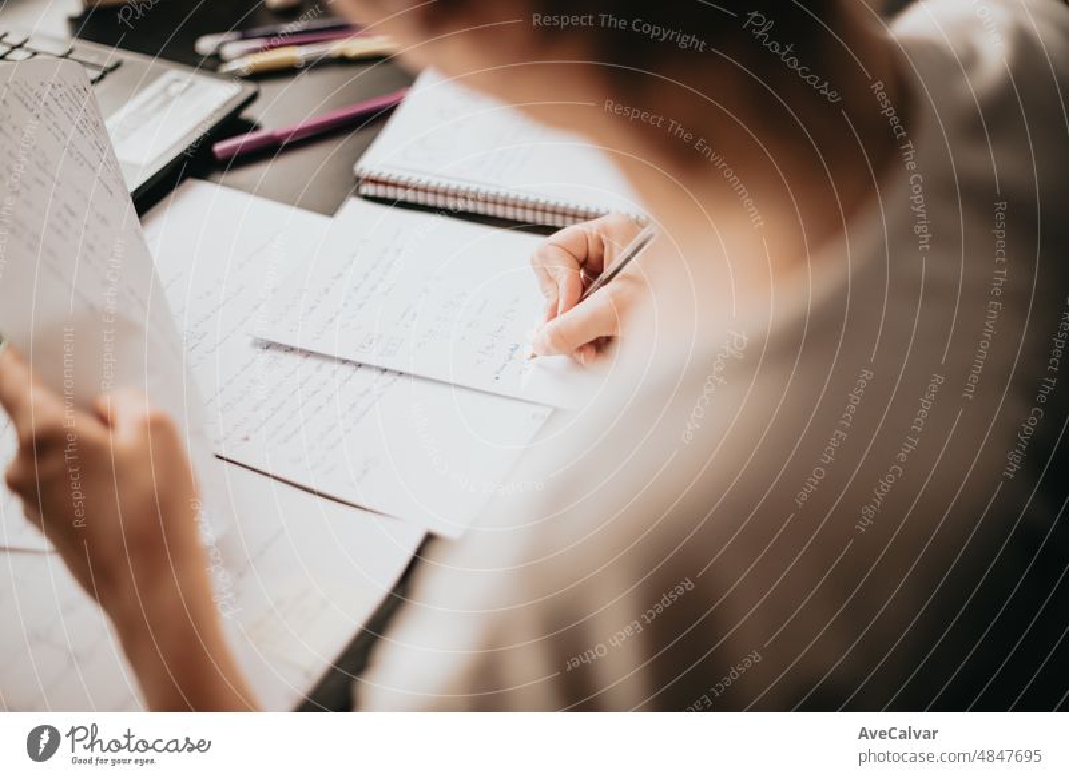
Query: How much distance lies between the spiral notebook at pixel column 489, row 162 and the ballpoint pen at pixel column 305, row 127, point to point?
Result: 13.4 centimetres
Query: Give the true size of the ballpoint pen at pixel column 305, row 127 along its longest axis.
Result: 14.0 centimetres
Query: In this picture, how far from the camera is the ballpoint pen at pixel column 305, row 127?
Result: 84.5 centimetres
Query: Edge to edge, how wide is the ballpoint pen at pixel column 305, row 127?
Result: 1.1 centimetres
